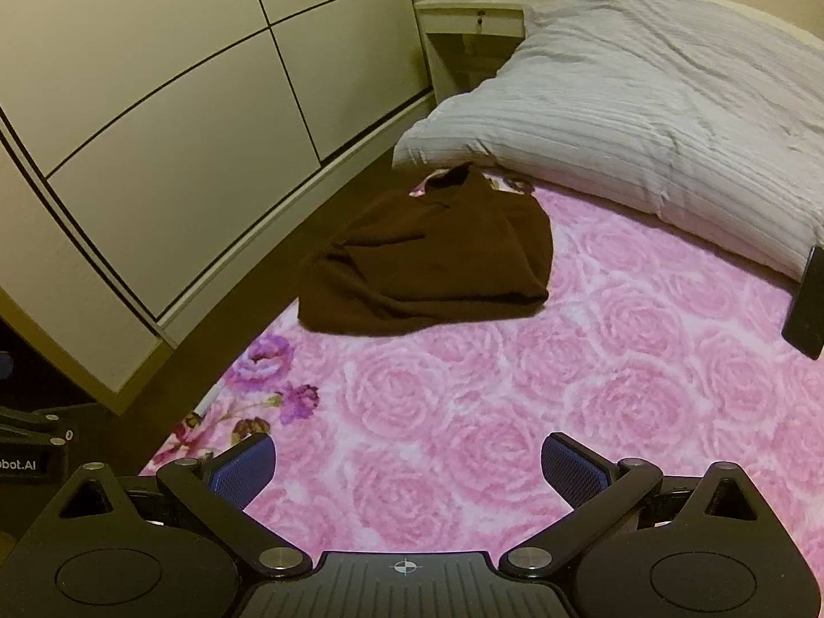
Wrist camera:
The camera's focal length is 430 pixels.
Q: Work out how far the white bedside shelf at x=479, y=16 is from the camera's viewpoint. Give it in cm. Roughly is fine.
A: Somewhere near 115 cm.
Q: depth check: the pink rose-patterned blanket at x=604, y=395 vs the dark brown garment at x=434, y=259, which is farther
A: It would be the dark brown garment.
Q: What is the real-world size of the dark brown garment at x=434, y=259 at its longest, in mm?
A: Roughly 364 mm at its longest.
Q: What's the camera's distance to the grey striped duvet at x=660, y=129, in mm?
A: The grey striped duvet at x=660, y=129 sits about 496 mm away.
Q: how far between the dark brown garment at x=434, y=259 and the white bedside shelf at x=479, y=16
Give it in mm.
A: They're about 1206 mm apart.
